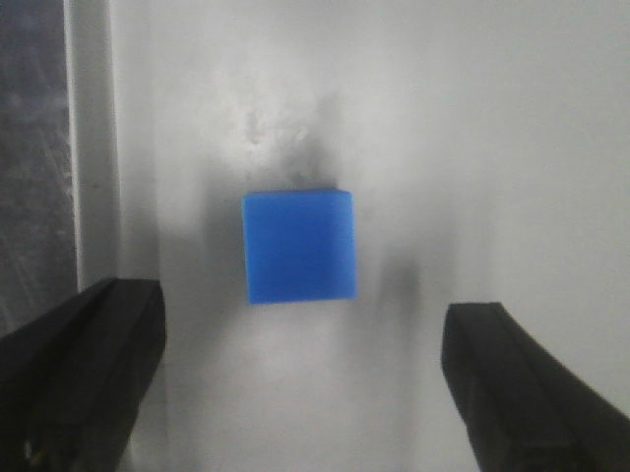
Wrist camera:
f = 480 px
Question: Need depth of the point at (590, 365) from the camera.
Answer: Around 21.4 centimetres

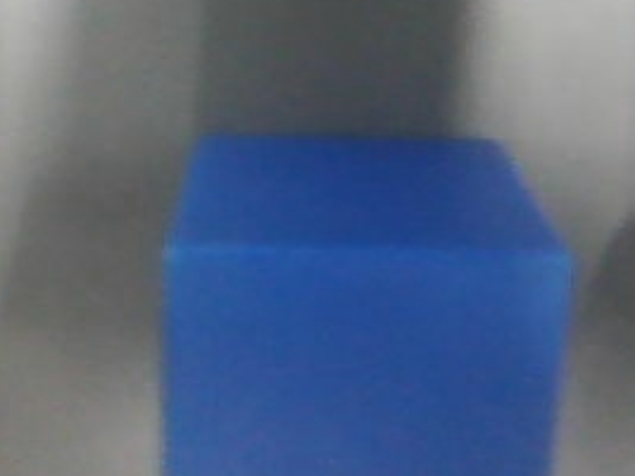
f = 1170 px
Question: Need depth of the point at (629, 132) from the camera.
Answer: Around 13.7 centimetres

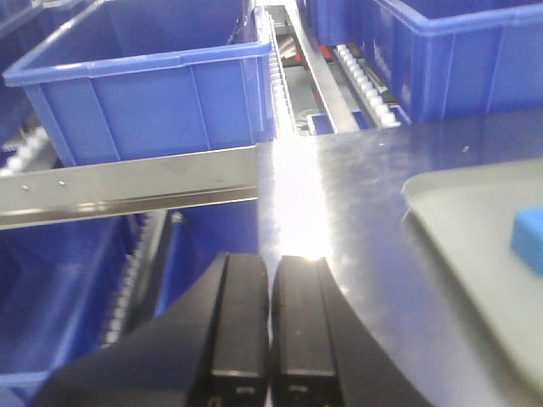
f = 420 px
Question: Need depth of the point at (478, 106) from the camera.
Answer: Around 60.5 centimetres

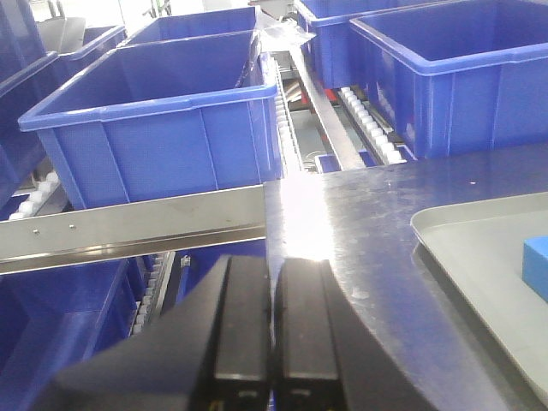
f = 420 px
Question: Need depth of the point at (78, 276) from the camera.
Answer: Around 116.1 centimetres

